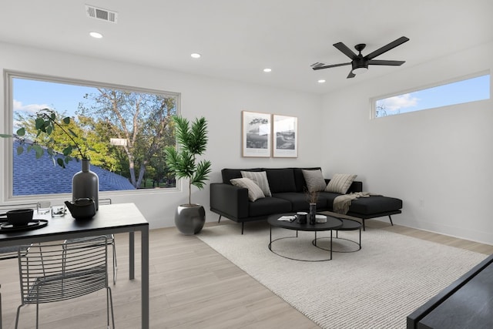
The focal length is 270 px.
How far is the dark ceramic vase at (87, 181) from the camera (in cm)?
185.8
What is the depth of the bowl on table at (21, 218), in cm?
143.6
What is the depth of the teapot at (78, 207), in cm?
165.7
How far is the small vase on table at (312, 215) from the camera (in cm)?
311.9
